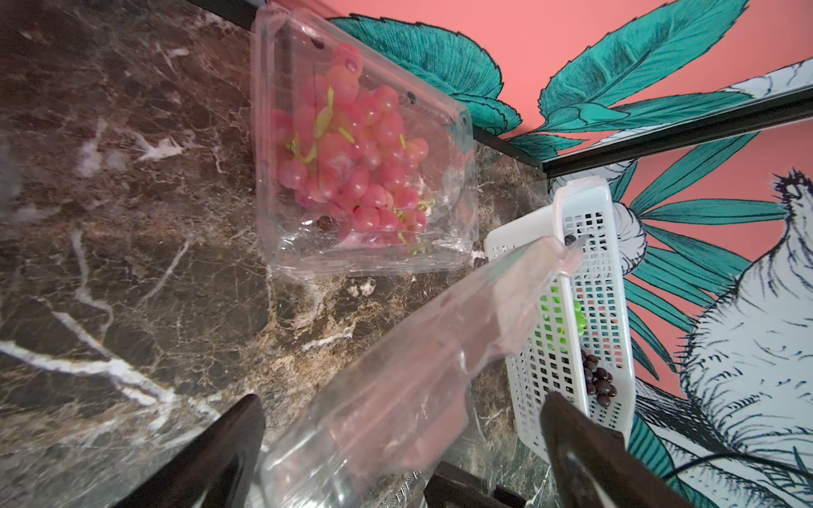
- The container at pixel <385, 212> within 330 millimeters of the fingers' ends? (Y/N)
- Y
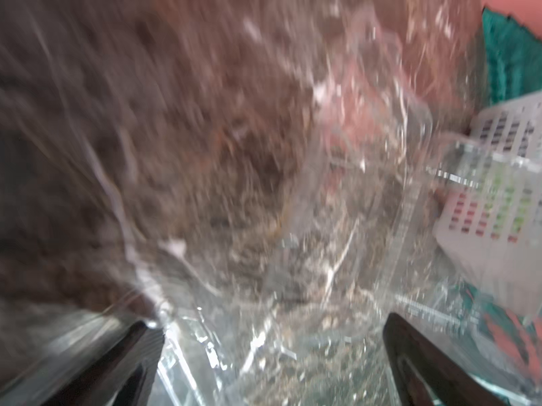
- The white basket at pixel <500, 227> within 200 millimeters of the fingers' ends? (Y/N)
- N
